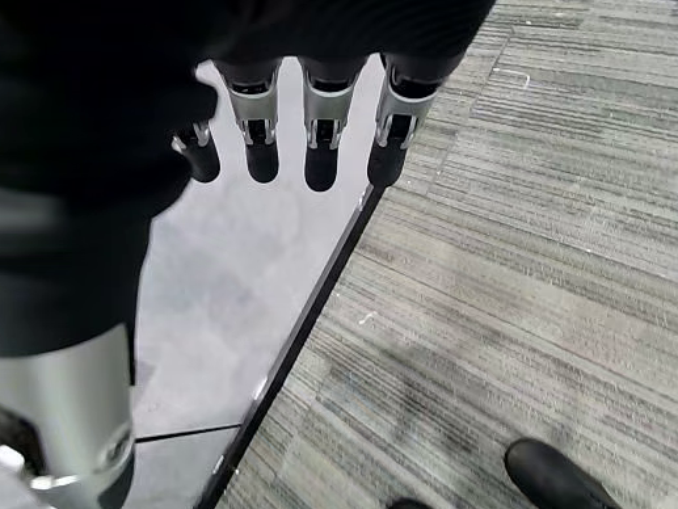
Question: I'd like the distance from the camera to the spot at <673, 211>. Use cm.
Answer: 56.5cm.

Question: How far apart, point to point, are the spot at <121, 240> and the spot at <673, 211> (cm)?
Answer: 67.1cm.

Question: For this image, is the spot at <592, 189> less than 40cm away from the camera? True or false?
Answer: False.

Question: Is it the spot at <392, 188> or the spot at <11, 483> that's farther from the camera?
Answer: The spot at <392, 188>.

